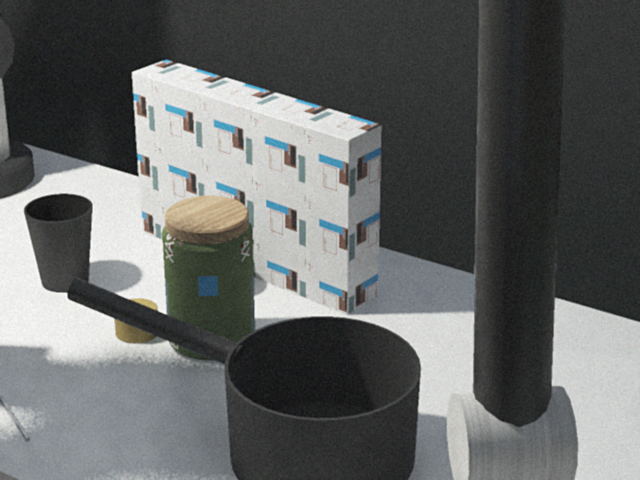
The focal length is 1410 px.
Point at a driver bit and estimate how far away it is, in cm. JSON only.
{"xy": [14, 419], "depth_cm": 130.3}
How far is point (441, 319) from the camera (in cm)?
147.6
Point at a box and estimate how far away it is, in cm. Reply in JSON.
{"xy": [270, 170], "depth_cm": 148.1}
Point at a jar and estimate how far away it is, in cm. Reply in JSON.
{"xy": [209, 267], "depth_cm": 135.0}
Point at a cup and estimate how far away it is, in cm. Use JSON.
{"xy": [60, 238], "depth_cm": 148.9}
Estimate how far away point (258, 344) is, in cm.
127.4
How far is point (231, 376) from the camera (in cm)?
123.7
